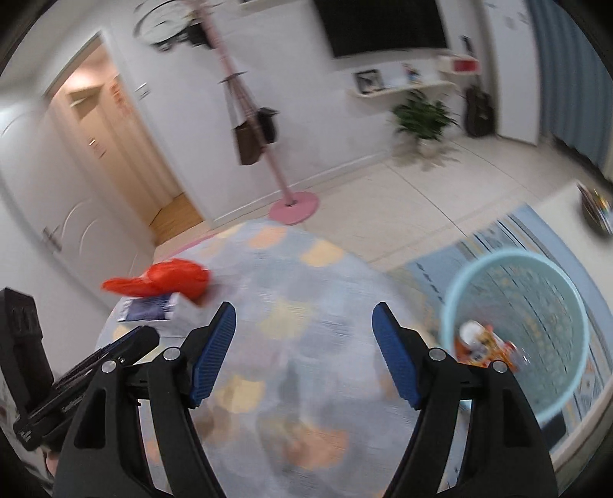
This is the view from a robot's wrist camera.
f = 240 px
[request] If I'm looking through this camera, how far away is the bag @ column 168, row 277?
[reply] 0.24 m
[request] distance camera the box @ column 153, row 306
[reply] 0.25 m
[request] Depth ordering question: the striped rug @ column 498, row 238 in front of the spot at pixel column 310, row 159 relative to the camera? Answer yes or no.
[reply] yes
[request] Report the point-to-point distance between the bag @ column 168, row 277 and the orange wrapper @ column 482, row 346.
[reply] 0.49 m
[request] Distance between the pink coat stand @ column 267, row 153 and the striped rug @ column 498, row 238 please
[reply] 1.29 m
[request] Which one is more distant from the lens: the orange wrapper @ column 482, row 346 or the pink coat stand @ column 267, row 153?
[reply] the pink coat stand
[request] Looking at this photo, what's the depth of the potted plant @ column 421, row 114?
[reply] 1.37 m
